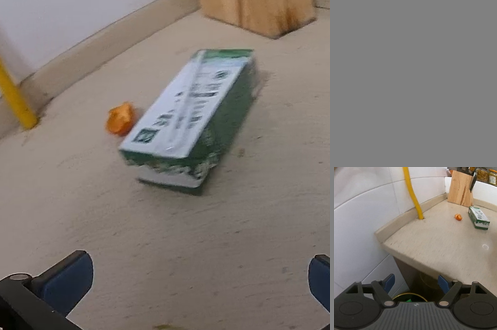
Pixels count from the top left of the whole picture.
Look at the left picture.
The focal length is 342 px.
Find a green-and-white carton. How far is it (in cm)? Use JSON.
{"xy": [192, 123], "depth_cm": 22.1}
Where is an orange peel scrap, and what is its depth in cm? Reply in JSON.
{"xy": [121, 118], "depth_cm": 29.7}
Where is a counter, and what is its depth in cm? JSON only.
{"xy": [248, 235], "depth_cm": 20.0}
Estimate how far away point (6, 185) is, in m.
0.306
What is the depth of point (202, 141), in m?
0.218
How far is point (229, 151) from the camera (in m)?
0.254
